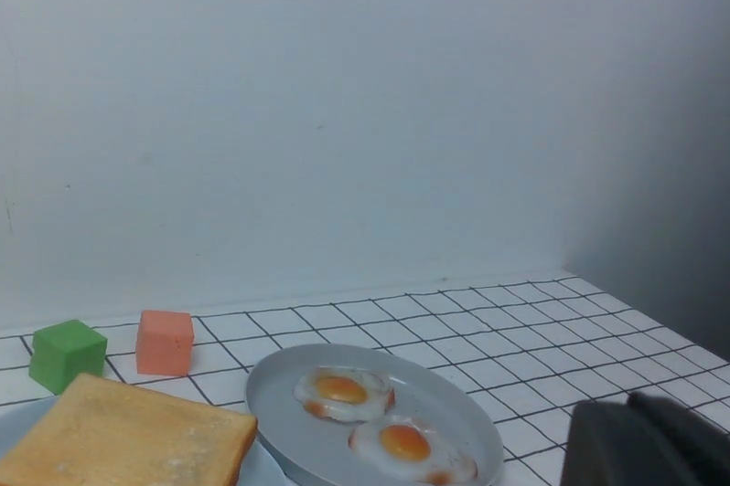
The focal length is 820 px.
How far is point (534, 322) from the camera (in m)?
0.870
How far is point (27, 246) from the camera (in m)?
0.606
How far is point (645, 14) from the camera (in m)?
0.884
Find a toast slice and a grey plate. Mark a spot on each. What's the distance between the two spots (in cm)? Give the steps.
Toast slice: pixel (121, 470), depth ≈ 43.1 cm
Grey plate: pixel (304, 439), depth ≈ 56.7 cm
Gap in the image plane ≈ 9.7 cm
Depth gap = 56.7 − 43.1 = 13.6 cm
Total distance = √(gap in the image plane² + depth gap²) = √(9.7² + 13.6²) = 16.7 cm
